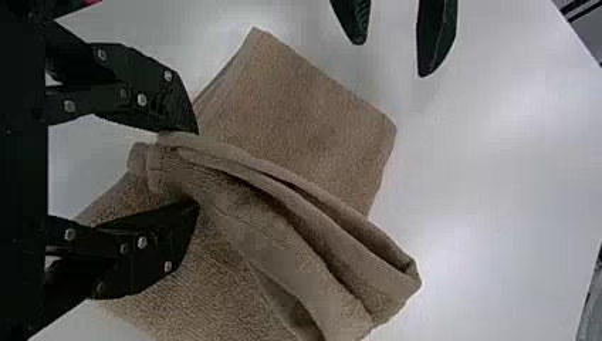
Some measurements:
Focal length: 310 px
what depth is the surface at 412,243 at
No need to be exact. 0.31 metres from the camera.
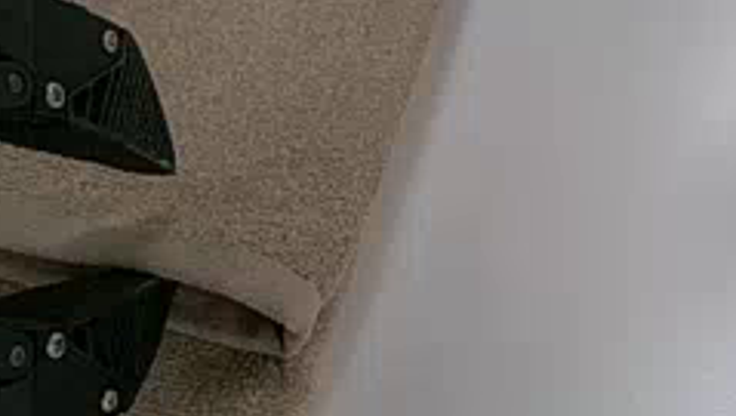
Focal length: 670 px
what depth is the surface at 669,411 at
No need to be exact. 0.23 metres from the camera.
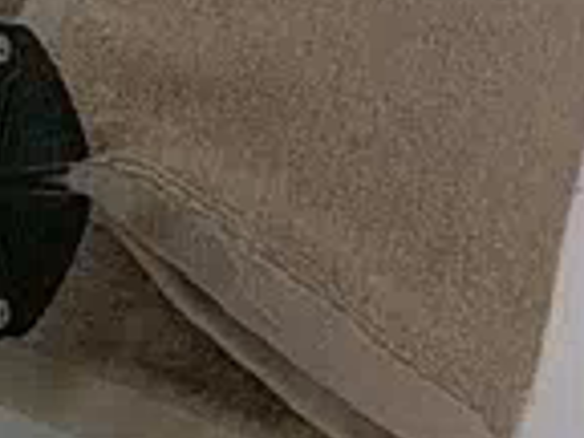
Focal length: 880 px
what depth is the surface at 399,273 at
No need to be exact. 0.23 metres from the camera.
